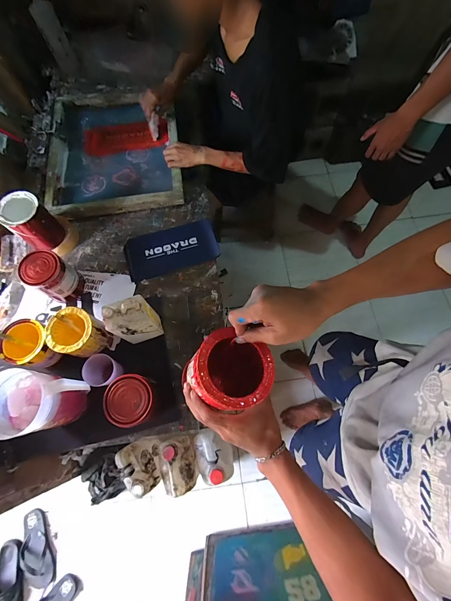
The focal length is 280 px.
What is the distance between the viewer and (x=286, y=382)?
1.397 meters

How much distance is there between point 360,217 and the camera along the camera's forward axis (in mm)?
1636

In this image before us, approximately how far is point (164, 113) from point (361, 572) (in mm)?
1308

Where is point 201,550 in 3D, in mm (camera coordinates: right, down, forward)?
(-100, 1028, 1147)

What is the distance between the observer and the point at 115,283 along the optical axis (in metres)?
0.877

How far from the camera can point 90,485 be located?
4.095 feet

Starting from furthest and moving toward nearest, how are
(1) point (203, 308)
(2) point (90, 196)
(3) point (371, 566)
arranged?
1. (2) point (90, 196)
2. (1) point (203, 308)
3. (3) point (371, 566)

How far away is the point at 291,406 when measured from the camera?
1332 millimetres

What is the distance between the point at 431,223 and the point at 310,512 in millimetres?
1901

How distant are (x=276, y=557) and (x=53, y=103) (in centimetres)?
191.1

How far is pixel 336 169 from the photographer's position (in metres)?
1.799

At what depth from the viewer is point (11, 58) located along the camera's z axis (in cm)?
115.0

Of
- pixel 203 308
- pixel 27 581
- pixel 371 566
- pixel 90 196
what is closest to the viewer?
pixel 371 566

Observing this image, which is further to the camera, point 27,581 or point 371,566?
point 27,581

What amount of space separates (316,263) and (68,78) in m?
1.439

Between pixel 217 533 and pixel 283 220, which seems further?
pixel 283 220

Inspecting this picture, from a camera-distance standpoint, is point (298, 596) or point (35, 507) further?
point (35, 507)

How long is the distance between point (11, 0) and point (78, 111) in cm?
47.9

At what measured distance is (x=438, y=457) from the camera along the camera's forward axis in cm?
24.6

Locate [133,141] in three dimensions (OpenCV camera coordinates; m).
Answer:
(-0.362, -0.625, 1.097)

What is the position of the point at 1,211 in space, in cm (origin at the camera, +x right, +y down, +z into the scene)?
(-60.0, -23.9, 74.8)

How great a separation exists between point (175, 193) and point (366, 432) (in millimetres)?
841

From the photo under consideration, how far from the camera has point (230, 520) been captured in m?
1.233
